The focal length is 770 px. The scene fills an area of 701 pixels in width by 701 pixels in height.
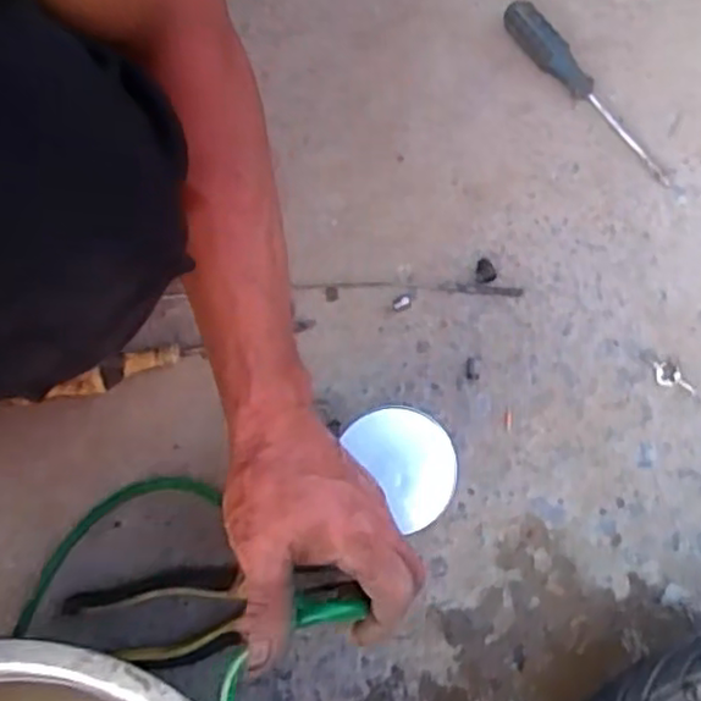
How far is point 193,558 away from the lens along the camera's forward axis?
0.58 meters

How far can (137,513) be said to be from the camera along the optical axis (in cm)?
59.0

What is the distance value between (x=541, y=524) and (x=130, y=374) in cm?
31.8

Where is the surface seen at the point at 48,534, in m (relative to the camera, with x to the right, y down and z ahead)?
(-0.209, 0.126, 0.595)

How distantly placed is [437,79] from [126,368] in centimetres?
32.5

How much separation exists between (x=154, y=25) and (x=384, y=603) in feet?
1.02

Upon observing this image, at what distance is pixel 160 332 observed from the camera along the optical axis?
60.2 centimetres

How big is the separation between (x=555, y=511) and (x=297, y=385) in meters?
0.23

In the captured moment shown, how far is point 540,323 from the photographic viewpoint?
57.6cm

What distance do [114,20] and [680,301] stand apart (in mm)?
438

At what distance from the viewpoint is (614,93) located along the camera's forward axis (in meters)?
0.59

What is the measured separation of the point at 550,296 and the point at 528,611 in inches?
8.90

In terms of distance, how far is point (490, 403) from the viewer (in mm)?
571

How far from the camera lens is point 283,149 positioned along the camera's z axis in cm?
60.7

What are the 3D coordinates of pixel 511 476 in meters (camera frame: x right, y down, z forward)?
(0.119, 0.090, 0.564)

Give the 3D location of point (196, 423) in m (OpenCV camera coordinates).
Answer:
(-0.109, 0.050, 0.593)

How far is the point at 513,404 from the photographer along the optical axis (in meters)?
0.57

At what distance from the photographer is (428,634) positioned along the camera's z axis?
1.829 feet
